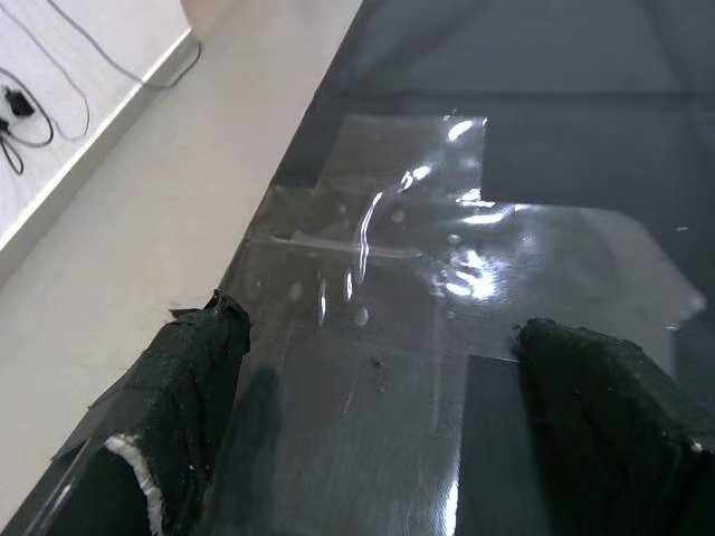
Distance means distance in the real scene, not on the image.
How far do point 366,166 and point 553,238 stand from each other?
0.282 feet

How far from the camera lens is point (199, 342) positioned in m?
0.078

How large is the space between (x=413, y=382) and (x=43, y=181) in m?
1.234

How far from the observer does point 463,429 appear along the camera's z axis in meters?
0.120

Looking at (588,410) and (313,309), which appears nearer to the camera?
(588,410)

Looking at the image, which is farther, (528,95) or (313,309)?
(528,95)

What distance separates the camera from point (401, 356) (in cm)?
13.7

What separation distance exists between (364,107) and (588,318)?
156 mm

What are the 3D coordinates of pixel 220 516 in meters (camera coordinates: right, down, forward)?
(-0.034, 0.060, 0.110)

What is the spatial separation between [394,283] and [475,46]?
0.188m

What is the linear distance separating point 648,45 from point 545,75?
0.065 m

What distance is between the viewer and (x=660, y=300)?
0.142 m

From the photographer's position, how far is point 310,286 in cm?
16.0

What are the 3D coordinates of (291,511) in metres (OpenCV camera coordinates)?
(-0.017, 0.059, 0.109)

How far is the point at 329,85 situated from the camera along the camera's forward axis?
25.7 centimetres

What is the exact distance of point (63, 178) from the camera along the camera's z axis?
43.78 inches

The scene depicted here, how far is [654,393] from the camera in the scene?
0.217 ft

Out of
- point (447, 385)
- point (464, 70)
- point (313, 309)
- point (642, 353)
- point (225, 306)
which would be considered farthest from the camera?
point (464, 70)

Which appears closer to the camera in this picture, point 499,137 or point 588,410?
point 588,410

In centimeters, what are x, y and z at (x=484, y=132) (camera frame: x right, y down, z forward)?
(5.8, -6.4, 21.5)

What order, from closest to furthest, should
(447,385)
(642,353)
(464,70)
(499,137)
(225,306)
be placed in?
(642,353), (225,306), (447,385), (499,137), (464,70)

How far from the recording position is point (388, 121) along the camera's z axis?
0.749 ft

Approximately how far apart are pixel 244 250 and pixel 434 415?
0.095 meters
